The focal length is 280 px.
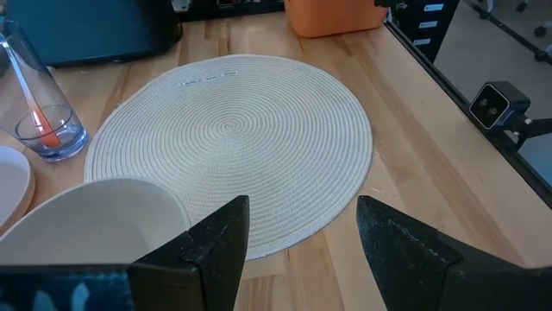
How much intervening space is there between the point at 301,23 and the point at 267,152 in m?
0.295

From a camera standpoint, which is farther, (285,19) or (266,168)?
(285,19)

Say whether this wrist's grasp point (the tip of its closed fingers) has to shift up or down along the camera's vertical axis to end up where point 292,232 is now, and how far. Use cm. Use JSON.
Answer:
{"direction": "down", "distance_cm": 5.4}

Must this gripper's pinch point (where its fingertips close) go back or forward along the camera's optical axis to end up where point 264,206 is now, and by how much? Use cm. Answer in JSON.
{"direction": "forward", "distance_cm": 18.6}

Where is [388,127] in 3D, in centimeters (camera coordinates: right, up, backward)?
(14.4, 4.0, -36.4)

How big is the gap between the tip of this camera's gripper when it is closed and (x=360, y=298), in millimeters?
170

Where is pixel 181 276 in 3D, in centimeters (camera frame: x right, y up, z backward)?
(-1.8, -2.1, -5.0)

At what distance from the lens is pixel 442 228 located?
271mm

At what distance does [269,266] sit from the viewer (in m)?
0.254

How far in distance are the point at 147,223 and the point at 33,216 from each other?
0.281 ft

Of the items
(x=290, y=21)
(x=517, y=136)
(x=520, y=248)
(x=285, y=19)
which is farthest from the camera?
(x=285, y=19)

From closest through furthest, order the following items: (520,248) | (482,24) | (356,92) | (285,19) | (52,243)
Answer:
(52,243), (520,248), (356,92), (285,19), (482,24)

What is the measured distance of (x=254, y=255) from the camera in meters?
0.261

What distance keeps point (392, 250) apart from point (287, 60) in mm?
447

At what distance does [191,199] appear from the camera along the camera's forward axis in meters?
0.305

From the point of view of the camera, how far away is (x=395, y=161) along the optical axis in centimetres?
32.8

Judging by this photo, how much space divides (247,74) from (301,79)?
90 millimetres

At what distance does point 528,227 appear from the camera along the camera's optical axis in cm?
26.8

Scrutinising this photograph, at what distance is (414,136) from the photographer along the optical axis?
1.154 feet

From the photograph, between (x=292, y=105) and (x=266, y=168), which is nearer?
(x=266, y=168)

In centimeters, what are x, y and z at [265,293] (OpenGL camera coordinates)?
(-1.1, -11.6, -24.0)

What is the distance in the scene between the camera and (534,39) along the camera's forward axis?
2.161 metres

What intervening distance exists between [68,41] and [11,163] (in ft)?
0.741

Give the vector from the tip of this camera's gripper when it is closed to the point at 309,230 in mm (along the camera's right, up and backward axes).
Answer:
(20, -52, -166)

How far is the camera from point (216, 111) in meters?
0.401

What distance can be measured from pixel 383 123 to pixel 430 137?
0.197ft

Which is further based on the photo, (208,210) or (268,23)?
(268,23)
